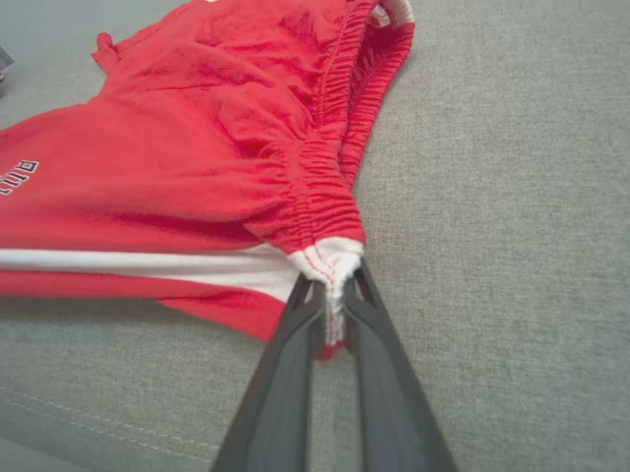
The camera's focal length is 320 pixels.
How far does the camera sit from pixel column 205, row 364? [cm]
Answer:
about 13.5 cm
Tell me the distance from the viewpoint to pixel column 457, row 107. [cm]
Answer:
about 16.3 cm
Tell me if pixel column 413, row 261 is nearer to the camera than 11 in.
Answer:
yep
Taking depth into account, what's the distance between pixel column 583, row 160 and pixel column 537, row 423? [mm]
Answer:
about 108 mm
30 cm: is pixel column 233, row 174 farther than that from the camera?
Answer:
nope
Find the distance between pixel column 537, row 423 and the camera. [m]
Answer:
about 0.098 m
